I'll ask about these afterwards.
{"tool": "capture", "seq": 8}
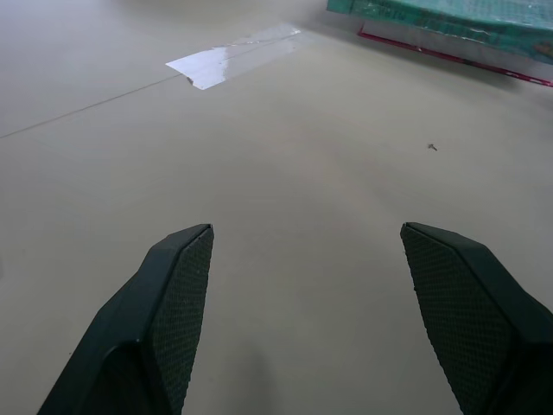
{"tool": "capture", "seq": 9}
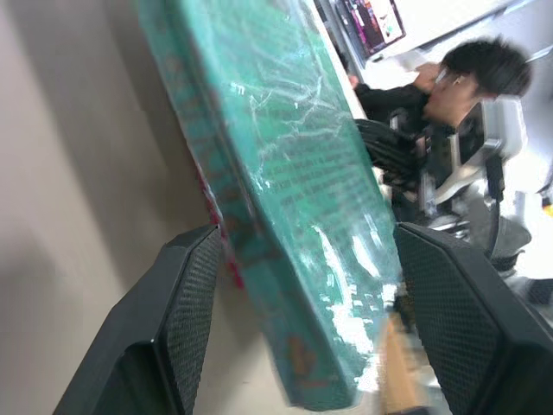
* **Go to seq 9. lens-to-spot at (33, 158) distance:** 10.1 cm
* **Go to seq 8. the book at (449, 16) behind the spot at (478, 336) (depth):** 24.6 cm
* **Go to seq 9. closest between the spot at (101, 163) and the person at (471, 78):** The spot at (101, 163)
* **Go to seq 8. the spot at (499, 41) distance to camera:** 31.0 cm
